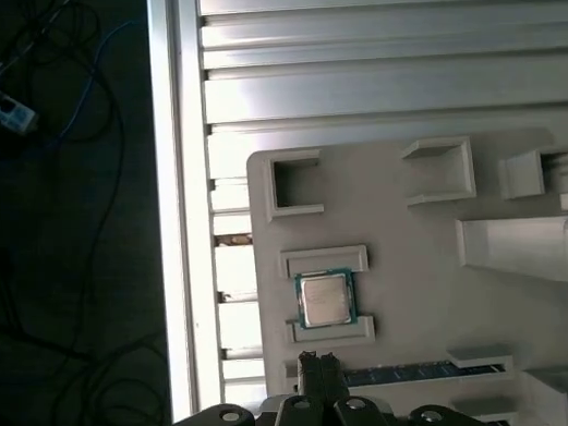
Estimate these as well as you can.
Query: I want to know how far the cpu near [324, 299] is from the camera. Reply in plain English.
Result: In camera coordinates, the cpu near [324, 299] has a depth of 285 millimeters.
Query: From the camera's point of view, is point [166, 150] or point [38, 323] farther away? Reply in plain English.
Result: Between point [38, 323] and point [166, 150], the greater distance from the camera belongs to point [38, 323].
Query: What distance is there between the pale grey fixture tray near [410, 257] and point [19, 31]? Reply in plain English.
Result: The actual distance between the pale grey fixture tray near [410, 257] and point [19, 31] is close to 1291 millimeters.
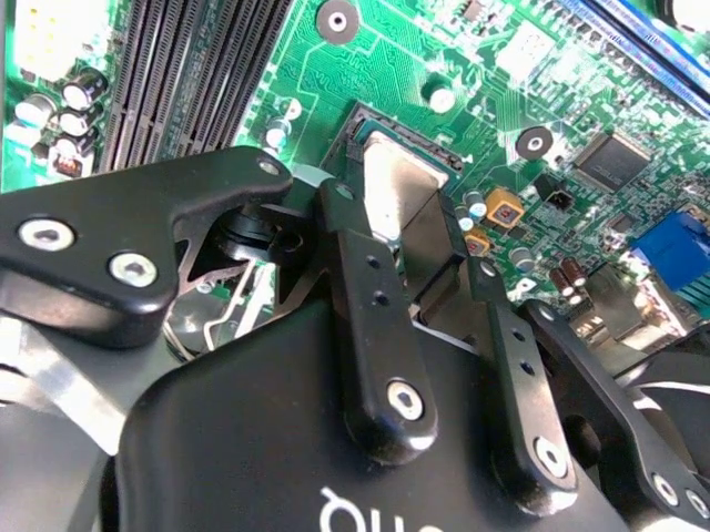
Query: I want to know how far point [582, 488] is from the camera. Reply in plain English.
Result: In camera coordinates, point [582, 488] has a depth of 80 millimeters.
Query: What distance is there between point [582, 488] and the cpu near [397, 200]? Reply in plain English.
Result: The actual distance between point [582, 488] and the cpu near [397, 200] is close to 103 millimeters.
